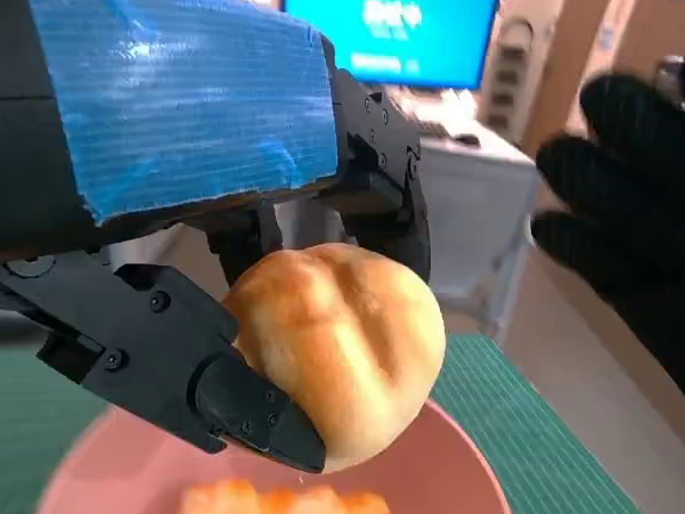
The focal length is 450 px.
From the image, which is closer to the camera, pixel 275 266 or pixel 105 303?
pixel 105 303

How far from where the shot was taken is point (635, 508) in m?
0.325

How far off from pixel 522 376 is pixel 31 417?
43.3 cm

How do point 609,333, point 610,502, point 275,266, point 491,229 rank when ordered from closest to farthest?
point 275,266 → point 610,502 → point 491,229 → point 609,333

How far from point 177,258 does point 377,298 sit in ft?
6.380

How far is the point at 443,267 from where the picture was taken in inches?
44.12

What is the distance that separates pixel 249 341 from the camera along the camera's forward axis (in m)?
0.118

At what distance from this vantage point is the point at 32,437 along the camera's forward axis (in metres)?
0.311

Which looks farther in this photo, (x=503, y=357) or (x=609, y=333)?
(x=609, y=333)

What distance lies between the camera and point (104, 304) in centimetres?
7.1

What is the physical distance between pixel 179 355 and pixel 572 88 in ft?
13.577

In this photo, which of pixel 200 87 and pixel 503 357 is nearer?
pixel 200 87

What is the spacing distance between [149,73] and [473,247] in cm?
108.0

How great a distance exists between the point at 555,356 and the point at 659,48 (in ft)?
7.208

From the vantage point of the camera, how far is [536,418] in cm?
40.0

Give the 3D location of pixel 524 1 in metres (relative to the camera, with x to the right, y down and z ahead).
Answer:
(1.524, -2.134, 3.724)

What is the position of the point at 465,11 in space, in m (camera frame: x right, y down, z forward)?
(0.316, -0.629, 1.143)

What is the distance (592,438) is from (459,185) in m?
1.036

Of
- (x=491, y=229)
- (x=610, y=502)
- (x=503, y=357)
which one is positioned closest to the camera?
(x=610, y=502)

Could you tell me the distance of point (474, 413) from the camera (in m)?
0.395

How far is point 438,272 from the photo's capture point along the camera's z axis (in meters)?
1.133

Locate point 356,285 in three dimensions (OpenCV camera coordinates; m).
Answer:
(0.004, 0.008, 0.126)

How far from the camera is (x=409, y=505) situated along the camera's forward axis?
25.8 cm
